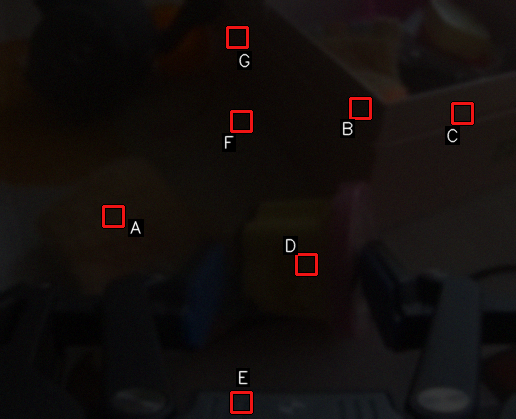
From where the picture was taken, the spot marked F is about 28.8 cm away.
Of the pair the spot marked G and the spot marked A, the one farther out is the spot marked G.
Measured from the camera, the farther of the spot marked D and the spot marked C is the spot marked C.
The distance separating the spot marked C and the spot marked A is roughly 14.9 cm.
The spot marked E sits 6.7 cm from the camera.
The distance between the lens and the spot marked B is 19.3 cm.
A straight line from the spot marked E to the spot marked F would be 23.4 cm long.
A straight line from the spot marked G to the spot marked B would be 12.2 cm long.
